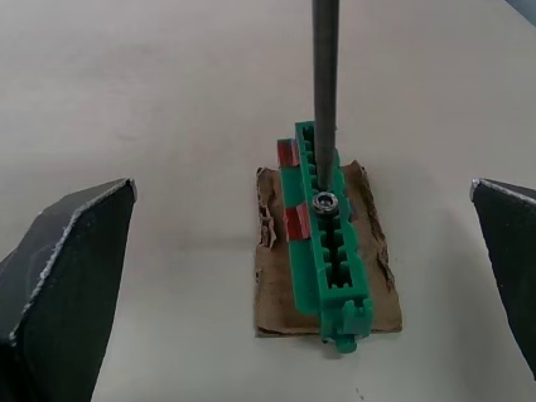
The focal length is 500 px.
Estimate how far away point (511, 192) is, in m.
0.087
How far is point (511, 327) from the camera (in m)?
0.088
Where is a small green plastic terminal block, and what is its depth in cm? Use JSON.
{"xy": [329, 276], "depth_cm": 9.3}
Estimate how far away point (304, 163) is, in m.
0.111
